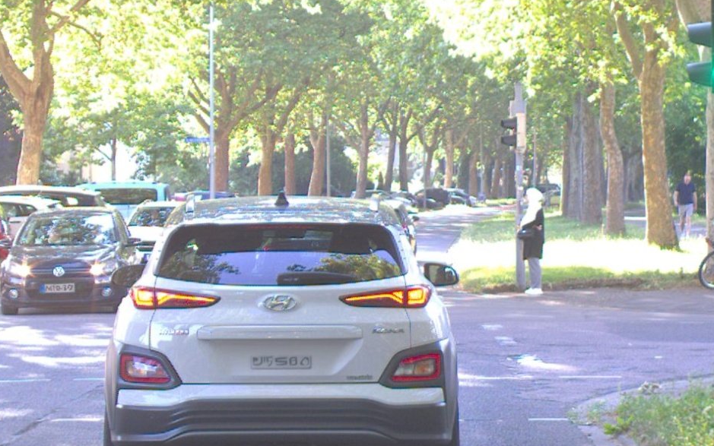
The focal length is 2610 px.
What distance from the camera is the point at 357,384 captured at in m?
12.4

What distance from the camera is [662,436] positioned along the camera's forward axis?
1610 centimetres

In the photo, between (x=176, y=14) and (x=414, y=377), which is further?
(x=176, y=14)

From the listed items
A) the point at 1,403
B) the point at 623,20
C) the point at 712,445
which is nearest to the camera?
the point at 712,445

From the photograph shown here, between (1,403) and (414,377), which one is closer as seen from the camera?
(414,377)

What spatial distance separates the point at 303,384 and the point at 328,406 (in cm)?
22

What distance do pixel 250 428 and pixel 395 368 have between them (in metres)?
0.75

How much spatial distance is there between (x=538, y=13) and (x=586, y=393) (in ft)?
136

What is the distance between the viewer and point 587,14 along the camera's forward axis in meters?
63.6

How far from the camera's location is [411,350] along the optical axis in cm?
1247

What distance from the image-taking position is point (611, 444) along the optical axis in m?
16.4

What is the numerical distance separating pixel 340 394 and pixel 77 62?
168 ft

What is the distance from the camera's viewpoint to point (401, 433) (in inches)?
492

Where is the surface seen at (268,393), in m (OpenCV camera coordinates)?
(-0.42, 0.81, 12.41)

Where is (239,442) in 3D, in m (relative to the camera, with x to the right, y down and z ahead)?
(-0.56, 1.04, 12.35)

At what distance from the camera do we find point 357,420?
12420mm

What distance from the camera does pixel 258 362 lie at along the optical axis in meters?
12.4

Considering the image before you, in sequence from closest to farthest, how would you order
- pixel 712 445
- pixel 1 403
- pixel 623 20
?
pixel 712 445, pixel 1 403, pixel 623 20

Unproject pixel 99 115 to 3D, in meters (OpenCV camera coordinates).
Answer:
(-6.66, -2.76, 67.30)

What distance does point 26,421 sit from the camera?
18.3 metres

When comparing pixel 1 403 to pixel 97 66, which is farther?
pixel 97 66

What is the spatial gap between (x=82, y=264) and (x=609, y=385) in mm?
15049

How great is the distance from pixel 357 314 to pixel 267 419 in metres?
0.66
